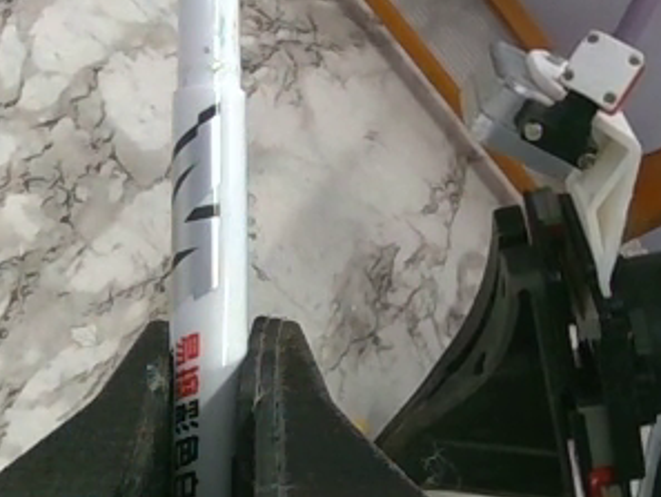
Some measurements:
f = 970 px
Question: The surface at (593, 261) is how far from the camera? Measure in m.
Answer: 0.312

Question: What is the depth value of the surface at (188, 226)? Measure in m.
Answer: 0.124

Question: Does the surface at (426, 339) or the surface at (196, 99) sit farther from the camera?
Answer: surface at (426, 339)

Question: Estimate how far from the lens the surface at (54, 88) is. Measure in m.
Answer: 0.358

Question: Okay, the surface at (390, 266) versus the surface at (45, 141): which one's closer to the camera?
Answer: surface at (45, 141)

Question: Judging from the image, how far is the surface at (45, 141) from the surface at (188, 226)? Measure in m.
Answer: 0.238

